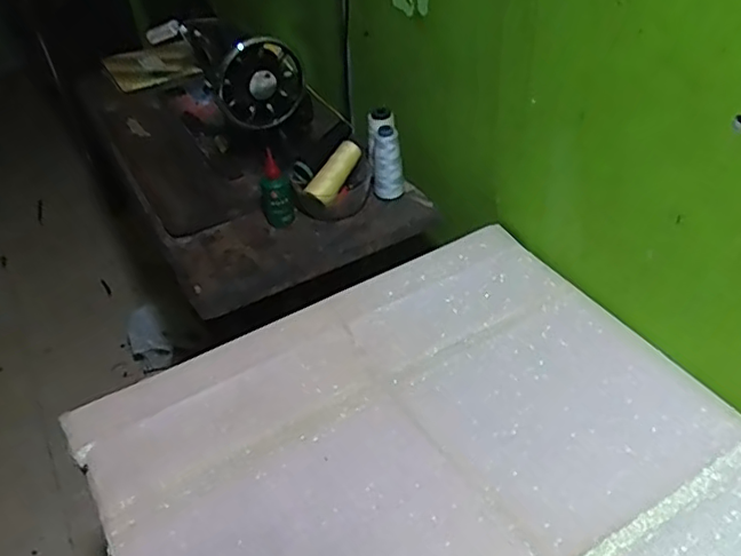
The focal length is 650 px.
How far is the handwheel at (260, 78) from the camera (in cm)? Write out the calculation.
Opposite edges: (261, 36), (261, 130)
Actual span ≈ 14.1 cm
Span in the image = 130 − 36 = 94 px
Depth = focal length × actual span / span in the image = 650 × 14.1 / 94 = 97.5 cm
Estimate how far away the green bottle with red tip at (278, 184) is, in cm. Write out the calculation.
Opposite edges: (267, 148), (282, 227)
Actual span ≈ 11.8 cm
Span in the image = √((282 − 267)² + (227 − 148)²) = 80 px
Depth = focal length × actual span / span in the image = 650 × 11.8 / 80 = 95.9 cm
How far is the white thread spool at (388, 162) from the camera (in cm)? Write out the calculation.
Opposite edges: (387, 124), (389, 200)
Actual span ≈ 11.5 cm
Span in the image = √((389 − 387)² + (200 − 124)²) = 76 px
Depth = focal length × actual span / span in the image = 650 × 11.5 / 76 = 98.4 cm
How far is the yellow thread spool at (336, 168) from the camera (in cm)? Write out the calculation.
Opposite edges: (358, 145), (315, 198)
Actual span ≈ 10.3 cm
Span in the image = √((358 − 315)² + (198 − 145)²) = 68 px
Depth = focal length × actual span / span in the image = 650 × 10.3 / 68 = 98.5 cm
